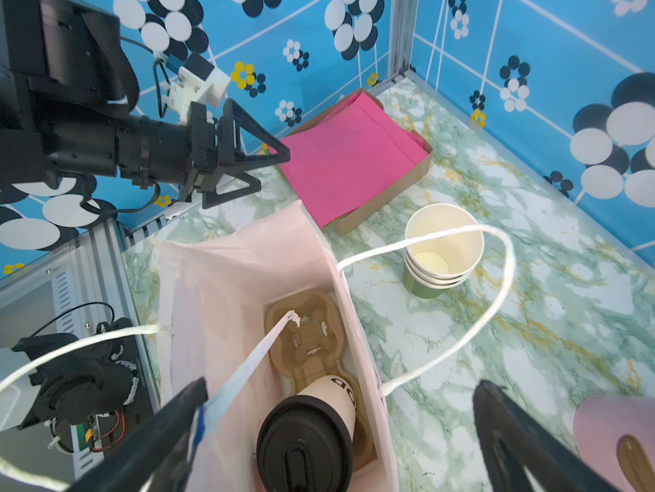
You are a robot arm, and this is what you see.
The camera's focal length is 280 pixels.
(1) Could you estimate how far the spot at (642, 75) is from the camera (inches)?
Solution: around 13.1 in
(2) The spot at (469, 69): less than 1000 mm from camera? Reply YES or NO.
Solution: YES
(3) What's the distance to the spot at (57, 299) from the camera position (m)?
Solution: around 0.497 m
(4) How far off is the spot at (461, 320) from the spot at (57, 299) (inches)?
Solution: around 27.1 in
